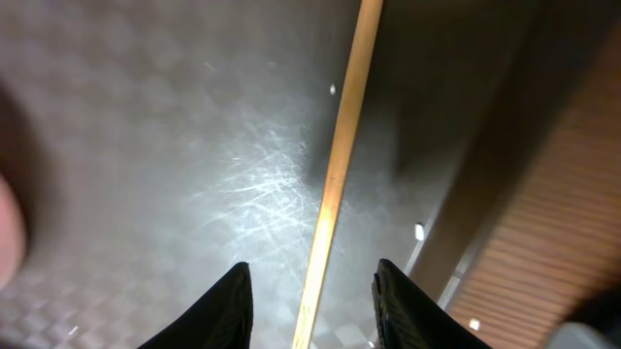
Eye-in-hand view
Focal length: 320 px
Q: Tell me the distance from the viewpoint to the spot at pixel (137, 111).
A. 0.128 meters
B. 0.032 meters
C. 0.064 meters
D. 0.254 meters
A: A
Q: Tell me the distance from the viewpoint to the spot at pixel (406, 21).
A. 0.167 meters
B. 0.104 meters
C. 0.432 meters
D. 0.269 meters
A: B
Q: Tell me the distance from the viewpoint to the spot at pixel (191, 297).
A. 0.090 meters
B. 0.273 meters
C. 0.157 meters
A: C
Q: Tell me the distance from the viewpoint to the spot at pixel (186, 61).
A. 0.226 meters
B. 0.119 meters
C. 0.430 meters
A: B
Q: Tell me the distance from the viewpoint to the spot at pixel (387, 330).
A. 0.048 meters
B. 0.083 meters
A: B
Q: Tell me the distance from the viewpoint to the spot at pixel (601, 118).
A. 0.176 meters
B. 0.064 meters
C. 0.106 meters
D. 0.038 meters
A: C
